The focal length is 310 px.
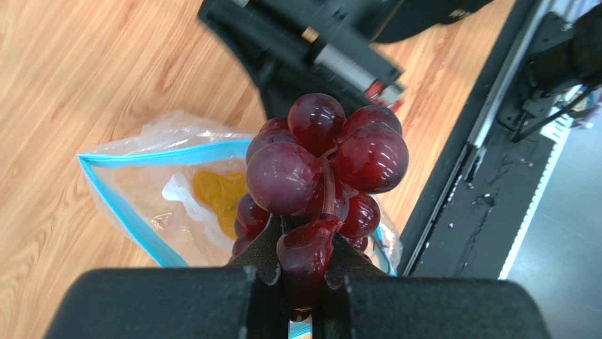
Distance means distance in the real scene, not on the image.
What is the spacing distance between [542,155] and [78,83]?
2.080 feet

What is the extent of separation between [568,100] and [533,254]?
23.6 centimetres

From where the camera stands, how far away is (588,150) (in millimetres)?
464

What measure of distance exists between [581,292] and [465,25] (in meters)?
0.428

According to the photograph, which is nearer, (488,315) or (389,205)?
(488,315)

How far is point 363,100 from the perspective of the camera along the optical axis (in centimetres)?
14.7

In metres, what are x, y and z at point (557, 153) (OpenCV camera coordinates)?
(0.380, -0.028, 0.455)

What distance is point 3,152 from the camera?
340 mm

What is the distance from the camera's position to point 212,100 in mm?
381

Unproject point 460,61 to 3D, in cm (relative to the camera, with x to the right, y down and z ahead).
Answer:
(22.6, -16.2, 44.2)

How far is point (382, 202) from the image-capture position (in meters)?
0.409

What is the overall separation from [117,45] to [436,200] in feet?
1.510

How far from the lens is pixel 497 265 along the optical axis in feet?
1.396

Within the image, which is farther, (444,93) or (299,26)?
(444,93)

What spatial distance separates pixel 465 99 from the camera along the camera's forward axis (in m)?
0.440

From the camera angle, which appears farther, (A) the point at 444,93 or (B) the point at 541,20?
(B) the point at 541,20

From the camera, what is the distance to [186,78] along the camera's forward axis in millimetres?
378
